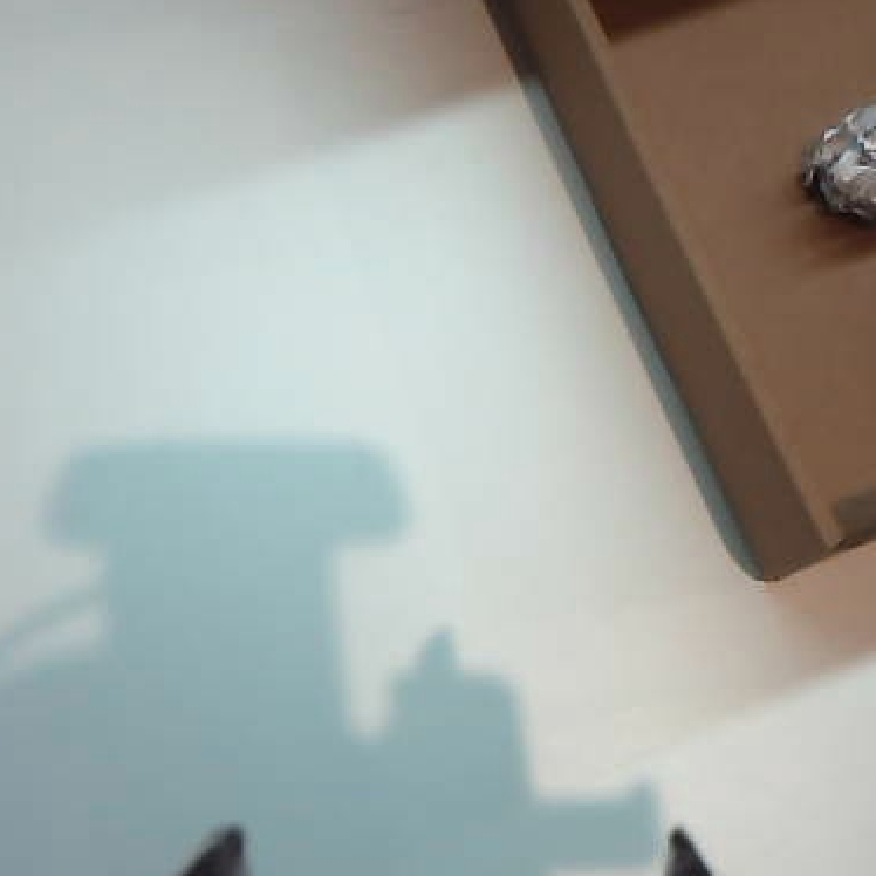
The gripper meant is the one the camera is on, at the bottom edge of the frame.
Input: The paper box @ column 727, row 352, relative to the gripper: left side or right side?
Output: Measured against the claw, the paper box @ column 727, row 352 lies right.
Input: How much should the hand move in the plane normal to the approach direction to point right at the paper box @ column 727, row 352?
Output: To line the gripper up with the paper box @ column 727, row 352 in its own frame, it should move 1.8 inches right and 0.8 inches down.
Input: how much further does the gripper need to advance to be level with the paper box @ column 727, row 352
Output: Measured along the approach axis, the fingertips are short of the paper box @ column 727, row 352 by 6.3 inches.
